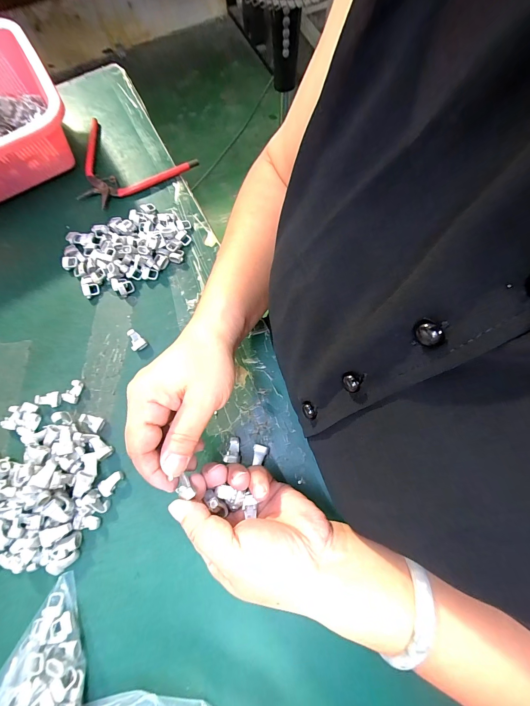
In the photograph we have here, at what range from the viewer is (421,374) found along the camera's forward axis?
0.422 feet

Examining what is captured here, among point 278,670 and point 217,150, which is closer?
point 278,670

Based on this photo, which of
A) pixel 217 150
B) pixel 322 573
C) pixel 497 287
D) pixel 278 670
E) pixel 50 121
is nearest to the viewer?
pixel 497 287

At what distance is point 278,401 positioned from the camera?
29.8 centimetres

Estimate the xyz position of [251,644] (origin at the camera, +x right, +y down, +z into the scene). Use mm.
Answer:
(-11, 243, 250)

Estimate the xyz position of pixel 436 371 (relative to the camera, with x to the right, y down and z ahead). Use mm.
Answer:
(70, 7, 123)

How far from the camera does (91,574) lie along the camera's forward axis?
266 millimetres

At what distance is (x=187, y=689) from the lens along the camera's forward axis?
0.781 feet

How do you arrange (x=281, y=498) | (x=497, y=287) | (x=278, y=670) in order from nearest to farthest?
1. (x=497, y=287)
2. (x=281, y=498)
3. (x=278, y=670)

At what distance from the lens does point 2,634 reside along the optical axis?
25.4 centimetres

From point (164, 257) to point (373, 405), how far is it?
11.26 inches

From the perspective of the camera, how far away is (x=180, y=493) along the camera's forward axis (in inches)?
7.99

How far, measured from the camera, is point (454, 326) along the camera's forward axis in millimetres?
116

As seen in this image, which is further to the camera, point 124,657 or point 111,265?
point 111,265

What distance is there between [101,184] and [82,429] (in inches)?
11.58

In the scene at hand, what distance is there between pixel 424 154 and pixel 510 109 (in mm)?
29

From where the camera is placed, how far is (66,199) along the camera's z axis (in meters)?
0.377

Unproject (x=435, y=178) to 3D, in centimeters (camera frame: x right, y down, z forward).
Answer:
(7.2, -7.4, 12.8)

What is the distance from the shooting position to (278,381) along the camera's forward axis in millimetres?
304

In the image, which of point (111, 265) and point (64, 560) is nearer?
point (64, 560)

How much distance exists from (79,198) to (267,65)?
1.565m

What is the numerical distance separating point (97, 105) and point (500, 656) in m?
0.679

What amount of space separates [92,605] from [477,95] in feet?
1.376
